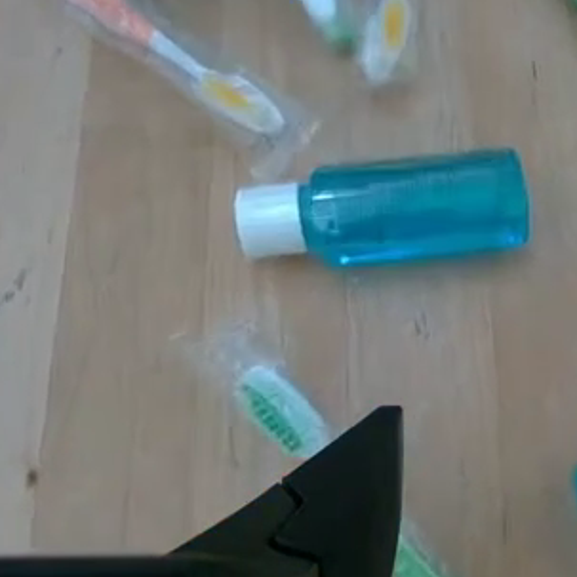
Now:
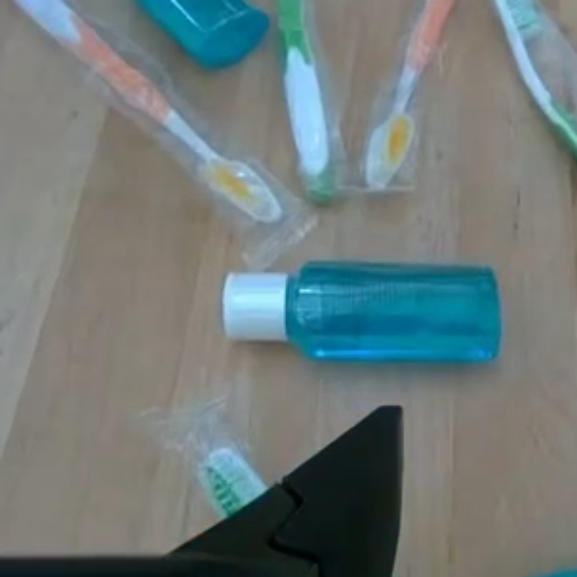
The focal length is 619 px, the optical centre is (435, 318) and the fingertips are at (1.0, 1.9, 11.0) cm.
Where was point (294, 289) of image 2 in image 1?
[307, 197]
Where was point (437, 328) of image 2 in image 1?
[461, 220]
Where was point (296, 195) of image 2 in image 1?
[295, 100]
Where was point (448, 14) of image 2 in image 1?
out of view
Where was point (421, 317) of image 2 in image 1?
[444, 209]
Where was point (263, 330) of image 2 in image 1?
[282, 244]
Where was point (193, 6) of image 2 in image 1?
out of view
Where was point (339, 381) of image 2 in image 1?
[368, 286]
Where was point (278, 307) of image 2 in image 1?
[293, 219]
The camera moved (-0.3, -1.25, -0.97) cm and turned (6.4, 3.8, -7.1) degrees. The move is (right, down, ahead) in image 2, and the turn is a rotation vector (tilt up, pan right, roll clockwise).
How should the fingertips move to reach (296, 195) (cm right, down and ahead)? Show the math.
In image 1: (295, 100)
Lens distortion: small
Corrected for the turn = (295, 100) rotated by (-6.4, -3.8, 7.1) degrees = (280, 155)
Shift in y = 155 − 195 = -40 px
Pixels from centre = 155 − 318 = -163 px
Depth = (focal length × move down − pixels from centre × move ahead) ÷ shift = (619 × (-1.25) − (-163) × (-0.97)) ÷ (-40) = (-773.75 − 158.11) ÷ (-40) = -931.86 ÷ (-40) = 23.3 cm
Right of the camera = (x − centre x) × depth ÷ focal length = (296 − 435) × 23.3 ÷ 619 = -5.2 cm
Down from the camera = (y − centre y) × depth ÷ focal length = (195 − 318) × 23.3 ÷ 619 = -4.6 cm
From the fingertips = (right, down, depth) − fingertips = (-5.2, -4.6, 23.3) − (1.0, 1.9, 11.0) = (-6.2, -6.5, 12.3) cm
Between the fingers? no
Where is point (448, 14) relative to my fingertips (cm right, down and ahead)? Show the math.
In image 1: out of view, so can't triangulate
Depth ≈ 28.1 cm
Right of the camera = (x − centre x) × depth ÷ focal length = (448 − 435) × 28.1 ÷ 619 = 0.6 cm
Down from the camera = (y − centre y) × depth ÷ focal length = (14 − 318) × 28.1 ÷ 619 = -13.8 cm
From the fingertips = (right, down, depth) − fingertips = (0.6, -13.8, 28.1) − (1.0, 1.9, 11.0) = (-0.4, -15.7, 17.1) cm
Between the fingers? no
